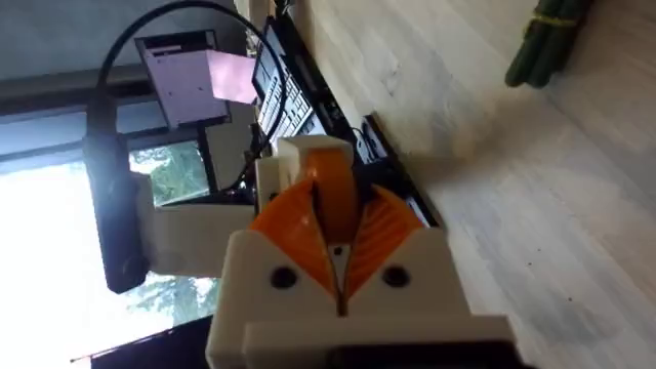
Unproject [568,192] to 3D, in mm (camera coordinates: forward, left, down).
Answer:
(262, -165, 9)

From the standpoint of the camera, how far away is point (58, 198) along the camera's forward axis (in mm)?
3080

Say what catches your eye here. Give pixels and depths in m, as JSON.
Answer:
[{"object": "vegetable", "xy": [548, 46], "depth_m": 0.237}]

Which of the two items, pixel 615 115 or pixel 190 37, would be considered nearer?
pixel 615 115

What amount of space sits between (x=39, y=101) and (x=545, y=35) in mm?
3480

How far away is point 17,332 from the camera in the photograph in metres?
2.755

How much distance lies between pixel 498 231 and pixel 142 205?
11.92 inches

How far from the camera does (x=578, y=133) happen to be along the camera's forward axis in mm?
248

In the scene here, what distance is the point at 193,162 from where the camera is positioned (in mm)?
3436

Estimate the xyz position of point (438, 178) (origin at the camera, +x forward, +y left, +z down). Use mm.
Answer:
(405, -114, -1)

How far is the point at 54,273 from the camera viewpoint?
2926 millimetres

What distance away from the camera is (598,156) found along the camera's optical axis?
0.782 ft

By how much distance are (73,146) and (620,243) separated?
3.702 meters

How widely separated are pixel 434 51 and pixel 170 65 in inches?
72.32

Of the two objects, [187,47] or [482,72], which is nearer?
[482,72]

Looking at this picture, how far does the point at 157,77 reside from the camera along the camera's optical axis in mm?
1932

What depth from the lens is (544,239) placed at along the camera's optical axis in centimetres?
28.8

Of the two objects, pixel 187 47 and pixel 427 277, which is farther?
pixel 187 47
